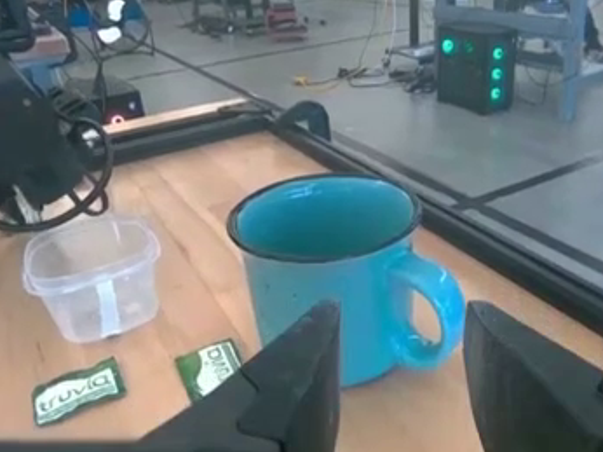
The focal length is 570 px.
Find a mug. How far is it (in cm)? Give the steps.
Position in the image: (321, 227)
Endpoints: (318, 175), (380, 375)
Size in the image = √((380 - 318)² + (375 - 175)²) = 209 px
Actual size ≈ 13.7 cm
Distance from the camera = focal length · actual size / size in the image = 570 · 13.7 / 209 = 37.4 cm
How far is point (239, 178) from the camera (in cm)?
64.2
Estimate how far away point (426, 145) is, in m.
3.118
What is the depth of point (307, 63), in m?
4.387
